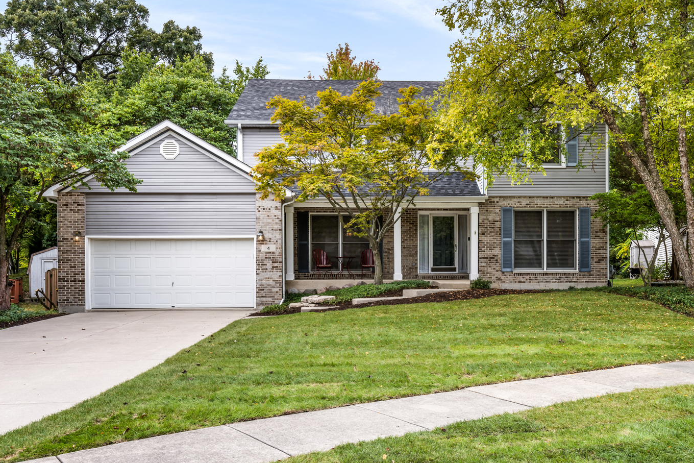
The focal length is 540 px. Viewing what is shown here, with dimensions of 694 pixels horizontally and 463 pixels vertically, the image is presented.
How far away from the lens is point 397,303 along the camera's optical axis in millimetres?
13668

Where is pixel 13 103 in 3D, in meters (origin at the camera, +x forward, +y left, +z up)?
(12.41, 7.56, 2.89)

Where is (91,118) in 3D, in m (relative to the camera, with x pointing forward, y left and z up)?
(15.81, 7.38, 3.27)

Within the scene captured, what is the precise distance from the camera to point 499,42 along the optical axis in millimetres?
12680

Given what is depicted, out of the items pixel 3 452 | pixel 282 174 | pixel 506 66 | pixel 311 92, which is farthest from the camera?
pixel 311 92

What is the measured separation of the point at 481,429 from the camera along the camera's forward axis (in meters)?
4.21

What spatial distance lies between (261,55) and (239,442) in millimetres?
30932

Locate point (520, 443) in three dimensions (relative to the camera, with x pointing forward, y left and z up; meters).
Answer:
(3.83, -1.24, -1.52)

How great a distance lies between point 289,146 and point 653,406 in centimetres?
1112

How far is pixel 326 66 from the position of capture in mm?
33100

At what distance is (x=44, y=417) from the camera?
16.1 ft

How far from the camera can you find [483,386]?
5.78 m

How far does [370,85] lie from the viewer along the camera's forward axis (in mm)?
13819

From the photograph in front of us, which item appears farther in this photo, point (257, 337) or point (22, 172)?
point (22, 172)

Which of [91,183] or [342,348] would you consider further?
[91,183]

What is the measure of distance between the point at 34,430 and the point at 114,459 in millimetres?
1218

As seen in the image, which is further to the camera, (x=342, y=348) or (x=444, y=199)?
(x=444, y=199)

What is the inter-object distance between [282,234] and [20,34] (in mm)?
29204

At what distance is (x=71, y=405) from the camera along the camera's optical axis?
17.6ft

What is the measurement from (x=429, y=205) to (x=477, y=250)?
6.62 ft

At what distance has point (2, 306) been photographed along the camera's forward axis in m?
13.6

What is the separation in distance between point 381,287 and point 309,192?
10.8ft

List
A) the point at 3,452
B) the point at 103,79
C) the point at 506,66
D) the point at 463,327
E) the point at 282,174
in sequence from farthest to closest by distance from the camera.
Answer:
1. the point at 103,79
2. the point at 282,174
3. the point at 506,66
4. the point at 463,327
5. the point at 3,452
